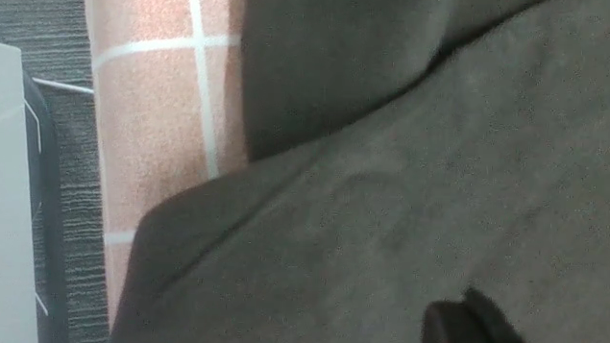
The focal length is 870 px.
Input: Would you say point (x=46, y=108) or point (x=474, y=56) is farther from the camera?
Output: It would be point (x=46, y=108).
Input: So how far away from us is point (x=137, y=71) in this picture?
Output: 21.8cm or so.
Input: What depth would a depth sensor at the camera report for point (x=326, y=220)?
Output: Its depth is about 22.4cm.
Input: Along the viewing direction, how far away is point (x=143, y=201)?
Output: It's roughly 21.8cm from the lens.
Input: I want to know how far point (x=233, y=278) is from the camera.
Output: I'd say 21.6cm.
